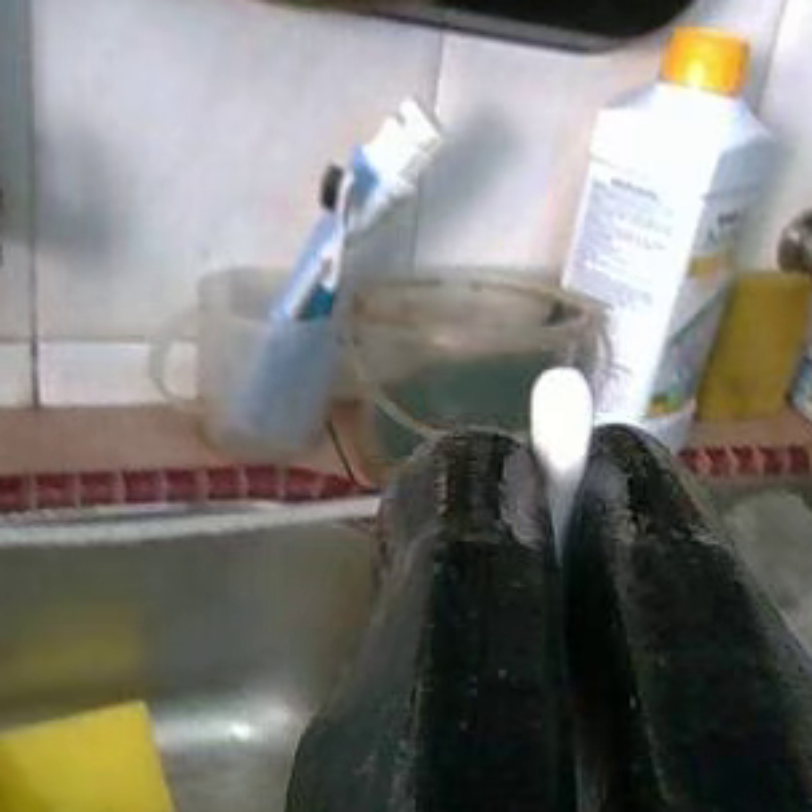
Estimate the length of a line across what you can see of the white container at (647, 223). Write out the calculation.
Real size: about 8.0 cm
Edge pixels: (582, 202), (733, 251)
Size in pixels = sqrt((733 - 582)^2 + (251 - 202)^2) = 159 px
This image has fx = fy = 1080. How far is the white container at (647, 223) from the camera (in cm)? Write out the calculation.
Depth = focal length * real size / size in pixels = 1080 * 8.0 / 159 = 54.3 cm
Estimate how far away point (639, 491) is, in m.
0.09
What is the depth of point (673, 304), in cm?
53.3
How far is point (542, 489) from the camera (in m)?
0.09
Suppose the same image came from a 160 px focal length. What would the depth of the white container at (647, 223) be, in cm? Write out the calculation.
Depth = focal length * real size / size in pixels = 160 * 8.0 / 159 = 8.1 cm
